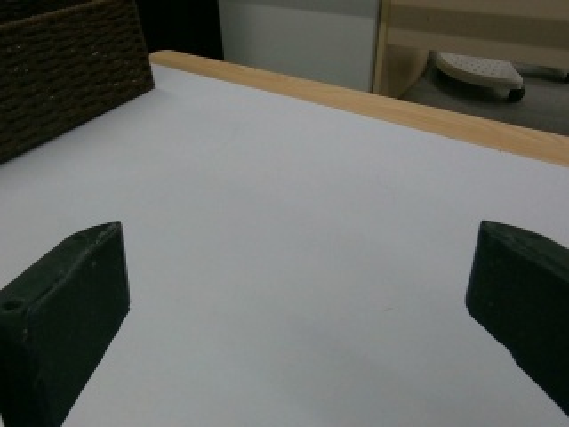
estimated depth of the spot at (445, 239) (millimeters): 289
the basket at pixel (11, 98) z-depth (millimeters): 383
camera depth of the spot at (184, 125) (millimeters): 440
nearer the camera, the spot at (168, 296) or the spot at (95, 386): spot at (95, 386)
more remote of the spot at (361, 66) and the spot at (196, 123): spot at (361, 66)
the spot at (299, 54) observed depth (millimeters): 1597
